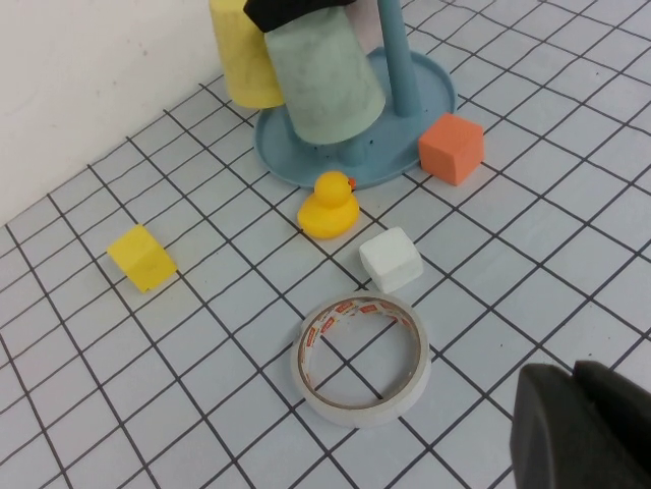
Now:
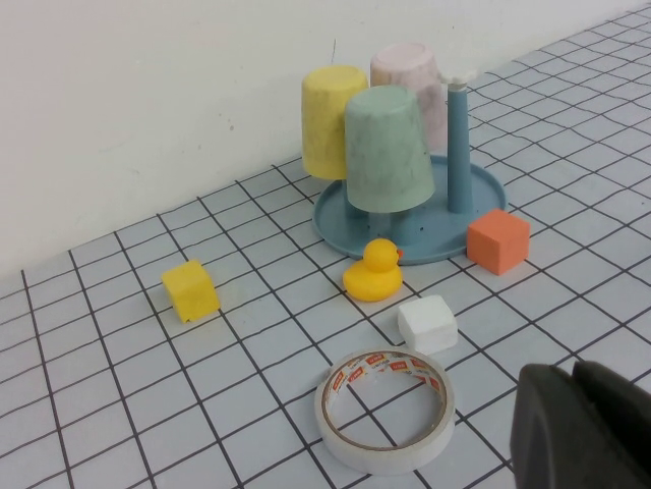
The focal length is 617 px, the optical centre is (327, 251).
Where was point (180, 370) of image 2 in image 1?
[151, 346]
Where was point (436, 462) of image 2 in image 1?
[419, 404]
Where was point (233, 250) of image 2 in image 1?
[178, 197]
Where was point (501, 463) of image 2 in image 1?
[481, 395]
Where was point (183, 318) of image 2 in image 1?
[142, 288]
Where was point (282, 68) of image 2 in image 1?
out of view
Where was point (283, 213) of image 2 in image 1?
[223, 143]
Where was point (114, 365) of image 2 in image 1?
[83, 351]
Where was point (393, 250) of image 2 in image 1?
[344, 182]
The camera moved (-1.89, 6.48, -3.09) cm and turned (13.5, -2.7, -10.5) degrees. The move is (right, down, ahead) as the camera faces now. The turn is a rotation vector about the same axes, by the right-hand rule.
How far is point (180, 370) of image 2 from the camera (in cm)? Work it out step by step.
Match in image 1: (151, 346)
Lens distortion: small
Without the rotation = (151, 346) rotated by (-13.5, 2.7, 10.5) degrees = (144, 466)
Shift in y = 466 − 370 = 96 px
Pixels from centre = 466 − 251 = 215 px
Depth = (focal length × move down − pixels from centre × move ahead) ÷ shift = (617 × 6.48 − 215 × (-3.09)) ÷ 96 = (3998.16 − (-664.35)) ÷ 96 = 4662.51 ÷ 96 = 48.6 cm
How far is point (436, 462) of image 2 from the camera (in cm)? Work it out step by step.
Match in image 1: (419, 404)
Lens distortion: small
Without the rotation = (419, 404) rotated by (-13.5, 2.7, 10.5) degrees = (412, 592)
Shift in y = 592 − 462 = 130 px
Pixels from centre = 592 − 251 = 341 px
Depth = (focal length × move down − pixels from centre × move ahead) ÷ shift = (617 × 6.48 − 341 × (-3.09)) ÷ 130 = (3998.16 − (-1053.69)) ÷ 130 = 5051.85 ÷ 130 = 38.9 cm
